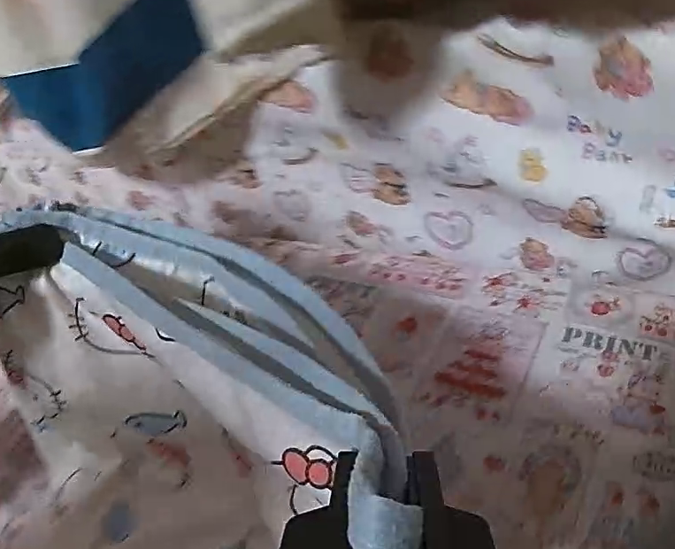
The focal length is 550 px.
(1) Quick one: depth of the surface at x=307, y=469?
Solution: Approximately 15.2 cm
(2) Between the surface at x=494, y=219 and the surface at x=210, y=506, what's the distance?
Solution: Approximately 23.7 cm
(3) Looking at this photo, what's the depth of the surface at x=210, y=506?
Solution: Approximately 24.5 cm
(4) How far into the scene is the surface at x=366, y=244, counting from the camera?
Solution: Approximately 40.5 cm
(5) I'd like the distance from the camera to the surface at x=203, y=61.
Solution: Approximately 33.1 cm
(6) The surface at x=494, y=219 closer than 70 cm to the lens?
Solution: Yes
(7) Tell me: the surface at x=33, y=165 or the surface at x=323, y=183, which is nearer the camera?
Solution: The surface at x=323, y=183
